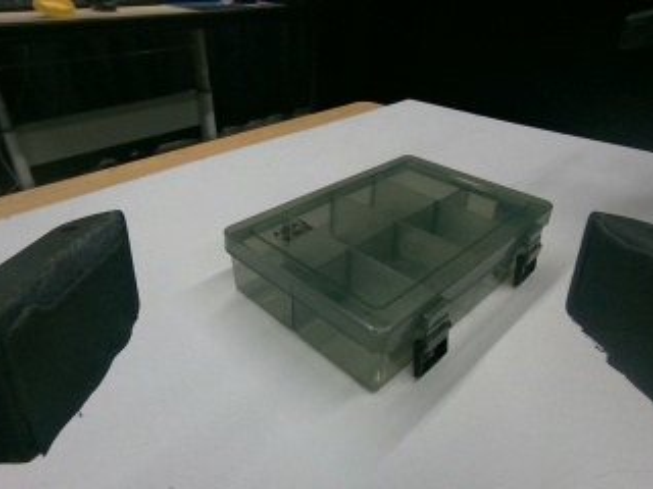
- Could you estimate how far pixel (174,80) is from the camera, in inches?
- 76 inches
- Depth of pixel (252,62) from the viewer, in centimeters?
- 229 centimeters
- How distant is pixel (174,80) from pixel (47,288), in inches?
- 82 inches
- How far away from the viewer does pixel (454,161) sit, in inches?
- 21 inches
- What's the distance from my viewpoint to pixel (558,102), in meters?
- 0.86 meters
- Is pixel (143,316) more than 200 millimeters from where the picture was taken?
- Yep
